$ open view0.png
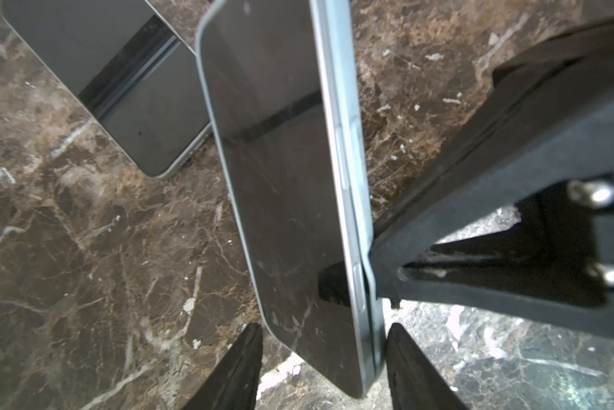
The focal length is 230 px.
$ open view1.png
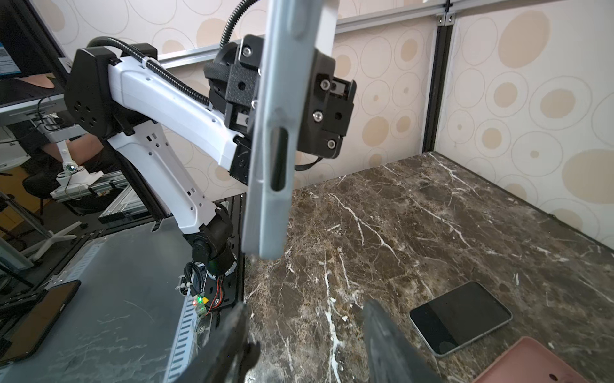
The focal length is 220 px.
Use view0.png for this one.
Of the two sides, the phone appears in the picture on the left.
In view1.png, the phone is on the right.
